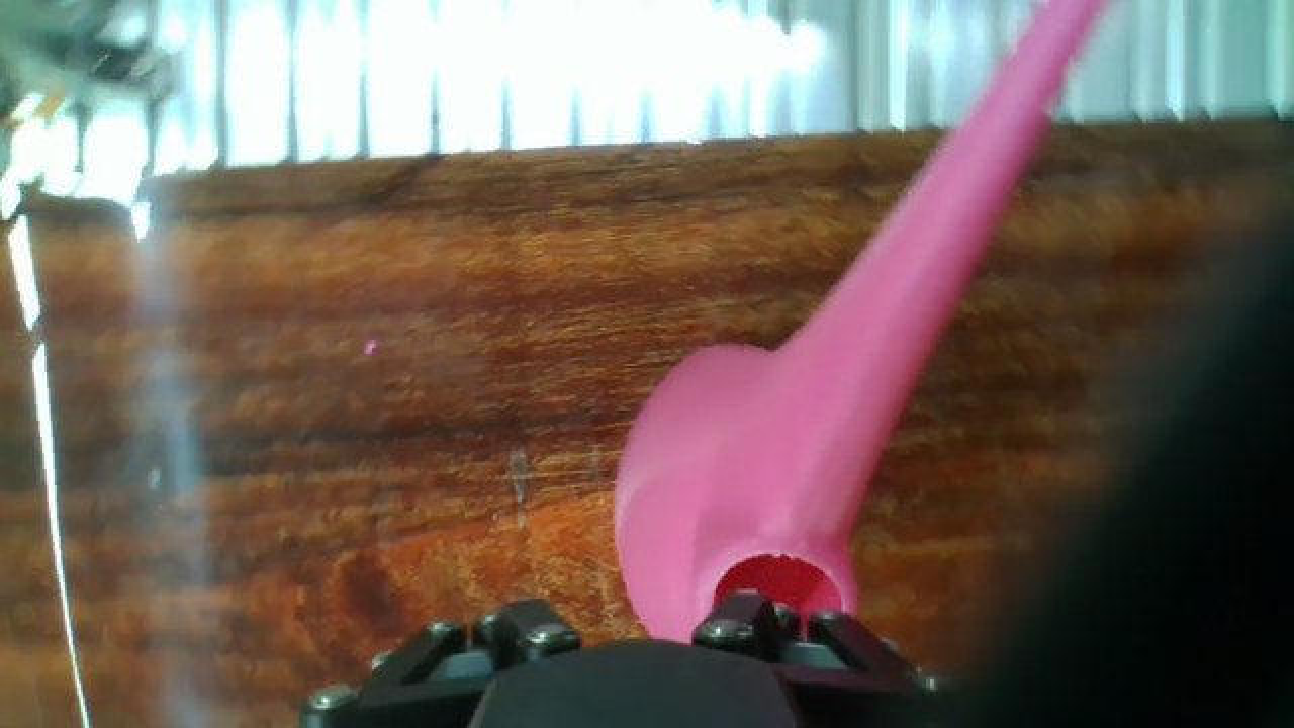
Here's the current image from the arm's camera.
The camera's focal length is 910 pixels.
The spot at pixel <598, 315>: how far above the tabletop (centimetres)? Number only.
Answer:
0.0
